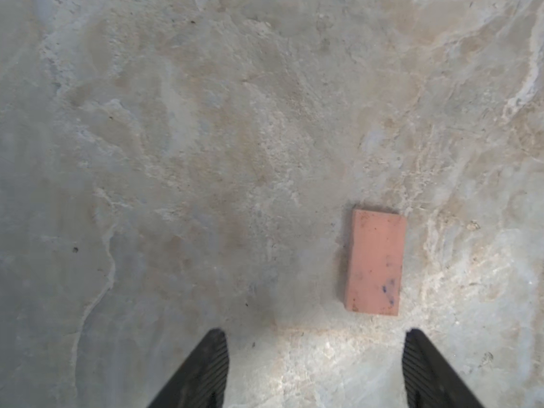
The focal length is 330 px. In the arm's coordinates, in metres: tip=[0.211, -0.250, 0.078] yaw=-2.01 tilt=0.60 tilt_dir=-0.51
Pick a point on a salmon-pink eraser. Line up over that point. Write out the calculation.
Salmon-pink eraser: at (376, 262)
Going straight down, the gripper lands at: (311, 285)
Offset right in the picture ≈ 0.030 m
Offset up in the picture ≈ 0.011 m
Picture right, in the arm's axes = (cos(yaw), sin(yaw)) = (cos(-2.01), sin(-2.01)) = (-0.425, -0.905)
Picture up, in the arm's axes = (-sin(yaw), cos(yaw)) = (0.905, -0.425)
Move = offset right × picture right + offset up × picture up = 0.030 × (-0.425, -0.905) + 0.011 × (0.905, -0.425) = (-0.003, -0.032) m
New position = tip + move = (0.211, -0.250) + (-0.003, -0.032) = (0.208, -0.282) m
Length of the move = √((-0.003)² + (-0.032)²) = 0.032 m
Lined up to begin with (within 0.02 m)? 0.032 ≥ 0.02, so no
